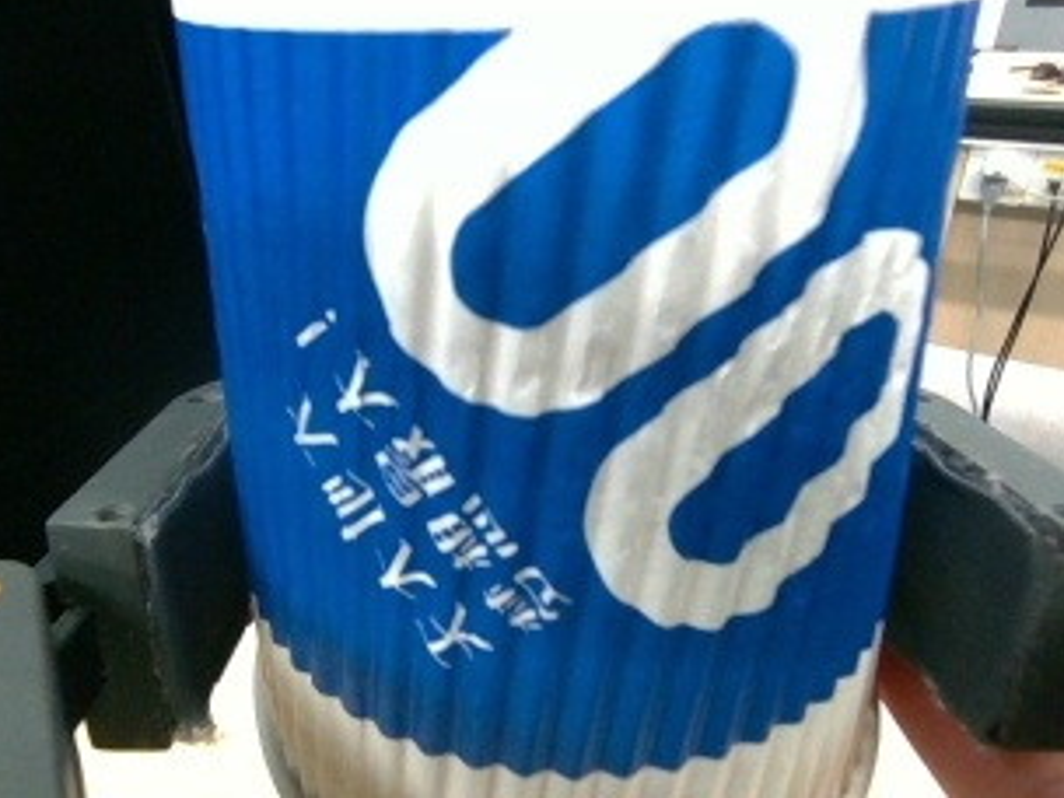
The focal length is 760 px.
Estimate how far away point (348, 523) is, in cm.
6.0
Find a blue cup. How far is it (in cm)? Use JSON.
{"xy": [572, 393], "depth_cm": 5.3}
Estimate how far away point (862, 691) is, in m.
0.072
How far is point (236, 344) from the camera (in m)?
0.063
